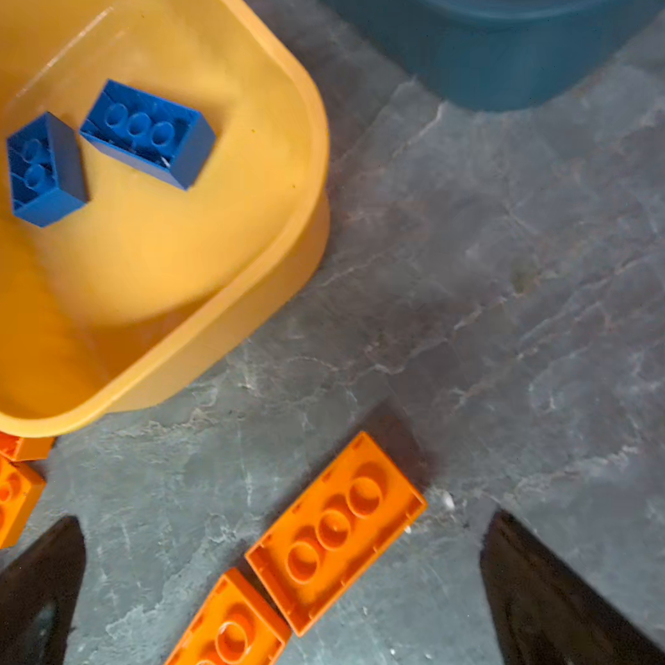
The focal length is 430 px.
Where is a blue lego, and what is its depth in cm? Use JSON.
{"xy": [146, 130], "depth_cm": 21.3}
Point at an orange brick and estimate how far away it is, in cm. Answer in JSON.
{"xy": [359, 504], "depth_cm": 16.0}
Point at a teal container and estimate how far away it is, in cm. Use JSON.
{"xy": [500, 8], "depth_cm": 12.7}
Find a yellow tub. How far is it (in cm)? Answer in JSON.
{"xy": [86, 312], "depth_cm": 22.5}
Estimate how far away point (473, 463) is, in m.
0.161
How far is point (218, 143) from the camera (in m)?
0.225
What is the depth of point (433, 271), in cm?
18.1
